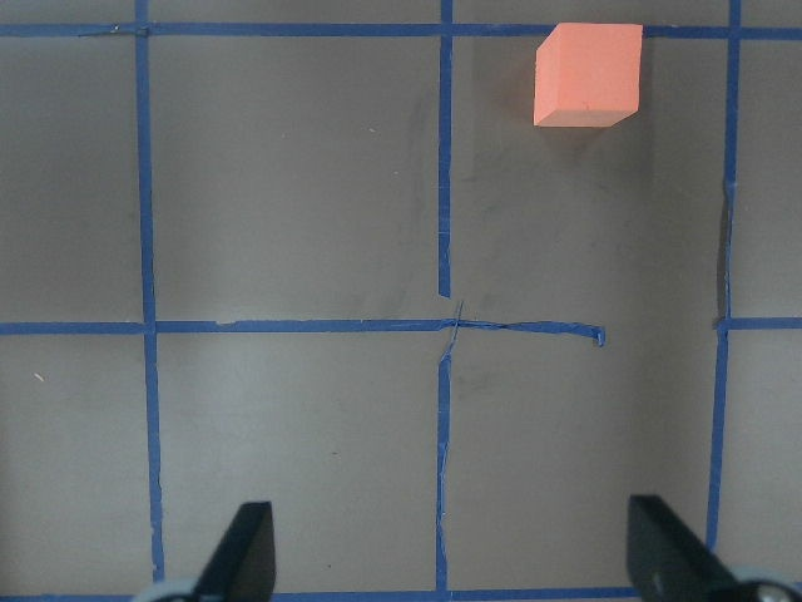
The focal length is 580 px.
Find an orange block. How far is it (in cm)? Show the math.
Position in the image: (589, 62)
Edge pixels: (536, 74), (639, 76)
Span in the image = √((639 - 536)² + (76 - 74)²) = 103 px
Actual span ≈ 7.7 cm
Depth = focal length · actual span / span in the image = 580 · 7.7 / 103 = 43.4 cm
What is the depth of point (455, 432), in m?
0.495
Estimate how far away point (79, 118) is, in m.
0.464
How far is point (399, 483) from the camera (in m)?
0.498
